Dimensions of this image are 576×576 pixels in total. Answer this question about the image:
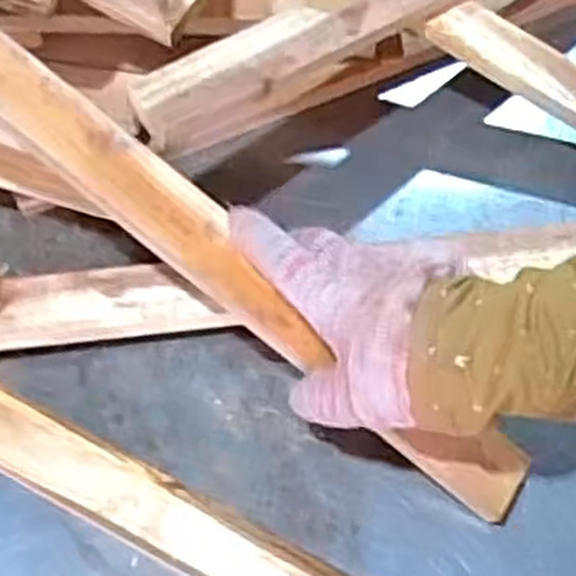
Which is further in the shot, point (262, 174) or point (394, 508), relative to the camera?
point (262, 174)

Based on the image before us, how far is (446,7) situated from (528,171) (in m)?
0.121

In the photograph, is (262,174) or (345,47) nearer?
(345,47)

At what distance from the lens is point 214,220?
49.3cm

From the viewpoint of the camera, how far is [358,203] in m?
0.611

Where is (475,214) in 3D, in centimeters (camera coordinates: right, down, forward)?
(12.2, -4.7, 59.6)

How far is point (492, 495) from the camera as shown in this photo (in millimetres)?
485

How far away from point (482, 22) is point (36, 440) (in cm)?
37.9

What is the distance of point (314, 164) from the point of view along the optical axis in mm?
622

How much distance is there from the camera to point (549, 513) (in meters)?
0.496

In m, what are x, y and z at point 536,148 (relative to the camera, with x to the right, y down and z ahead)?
(0.169, -0.095, 0.625)

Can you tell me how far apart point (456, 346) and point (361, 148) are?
0.837ft

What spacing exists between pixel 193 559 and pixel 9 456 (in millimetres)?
117

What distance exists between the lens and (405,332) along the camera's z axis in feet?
1.366

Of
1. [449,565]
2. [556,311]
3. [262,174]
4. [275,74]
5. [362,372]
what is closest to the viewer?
[556,311]

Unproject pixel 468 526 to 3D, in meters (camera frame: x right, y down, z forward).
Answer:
(0.096, 0.127, 0.495)

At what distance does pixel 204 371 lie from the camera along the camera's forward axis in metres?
0.549

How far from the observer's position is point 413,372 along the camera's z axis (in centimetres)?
41.7

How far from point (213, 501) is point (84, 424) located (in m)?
0.092

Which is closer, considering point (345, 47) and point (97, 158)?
point (97, 158)

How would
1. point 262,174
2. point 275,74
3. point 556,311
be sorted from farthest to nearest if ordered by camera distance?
1. point 262,174
2. point 275,74
3. point 556,311

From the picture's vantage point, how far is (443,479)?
1.606 feet

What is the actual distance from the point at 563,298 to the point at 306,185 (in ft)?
0.846
